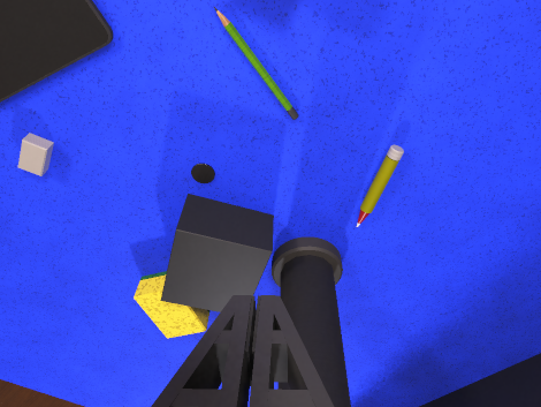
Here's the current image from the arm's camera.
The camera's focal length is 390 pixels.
the pencil at (257, 65) to the box at (216, 254) dist: 8 in
closer to viewer the phone at (18, 30) vs the block at (35, 155): The phone
range to the spot at (269, 112): 15 in
the sponge at (168, 313) distance from lens: 20 in
depth order the pencil at (257, 65) vs the marker at (380, 181) - farther: The marker
